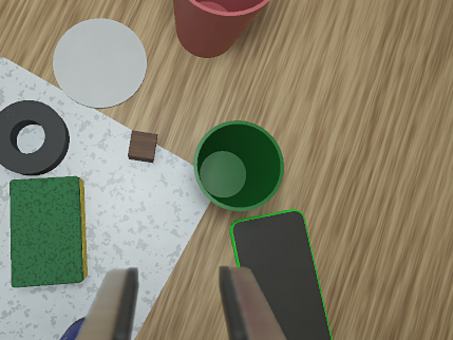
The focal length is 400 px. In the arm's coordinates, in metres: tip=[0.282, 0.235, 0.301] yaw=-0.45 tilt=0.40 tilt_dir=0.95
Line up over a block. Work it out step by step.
Block: pixel (143, 146)
Going straight down, the gripper lands at: (155, 229)
Gap right in the image: about -0.012 m
Gap up in the image: about 0.078 m
Image right, in the arm's axes = (cos(yaw), sin(yaw)) = (cos(-0.45), sin(-0.45)) = (0.900, -0.435)
Image up, in the arm's axes = (-sin(yaw), cos(yaw)) = (0.435, 0.900)
Move = gap right * image right + gap up * image up = -0.012 * (0.900, -0.435) + 0.078 * (0.435, 0.900) = (0.023, 0.075) m
Target = tip + move = (0.282, 0.235) + (0.023, 0.075) = (0.305, 0.310) m
Length of the move = sqrt(0.023^2 + 0.075^2) = 0.078 m
Lined up before moving (within 0.02 m)? 0.078 >= 0.02, so no
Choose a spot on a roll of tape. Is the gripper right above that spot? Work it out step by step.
Roll of tape: pixel (11, 130)
Going straight down, the gripper lands at: (155, 229)
Gap right in the image: about -0.135 m
Gap up in the image: about 0.095 m
Image right, in the arm's axes = (cos(yaw), sin(yaw)) = (cos(-0.45), sin(-0.45)) = (0.900, -0.435)
Image up, in the arm's axes = (-sin(yaw), cos(yaw)) = (0.435, 0.900)
Move = gap right * image right + gap up * image up = -0.135 * (0.900, -0.435) + 0.095 * (0.435, 0.900) = (-0.080, 0.144) m
Target = tip + move = (0.282, 0.235) + (-0.080, 0.144) = (0.202, 0.379) m
Length of the move = sqrt((-0.080)^2 + 0.144^2) = 0.165 m
Lined up (within 0.02 m)? 0.165 >= 0.02, so no
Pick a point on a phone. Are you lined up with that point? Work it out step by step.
Phone: pixel (288, 283)
Going straight down, the gripper lands at: (155, 229)
Gap right in the image: about 0.126 m
Gap up in the image: about -0.054 m
Image right, in the arm's axes = (cos(yaw), sin(yaw)) = (cos(-0.45), sin(-0.45)) = (0.900, -0.435)
Image up, in the arm's axes = (-sin(yaw), cos(yaw)) = (0.435, 0.900)
Move = gap right * image right + gap up * image up = 0.126 * (0.900, -0.435) + (-0.054) * (0.435, 0.900) = (0.090, -0.103) m
Target = tip + move = (0.282, 0.235) + (0.090, -0.103) = (0.372, 0.132) m
Length of the move = sqrt(0.090^2 + (-0.103)^2) = 0.137 m
Lined up (within 0.02 m)? 0.137 >= 0.02, so no
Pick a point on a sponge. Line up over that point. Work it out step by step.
Sponge: pixel (48, 231)
Going straight down, the gripper lands at: (155, 229)
Gap right in the image: about -0.096 m
Gap up in the image: about 0.000 m
Image right, in the arm's axes = (cos(yaw), sin(yaw)) = (cos(-0.45), sin(-0.45)) = (0.900, -0.435)
Image up, in the arm's axes = (-sin(yaw), cos(yaw)) = (0.435, 0.900)
Move = gap right * image right + gap up * image up = -0.096 * (0.900, -0.435) + 0.000 * (0.435, 0.900) = (-0.086, 0.042) m
Target = tip + move = (0.282, 0.235) + (-0.086, 0.042) = (0.196, 0.277) m
Length of the move = sqrt((-0.086)^2 + 0.042^2) = 0.096 m
Lined up before moving (within 0.02 m)? 0.096 >= 0.02, so no
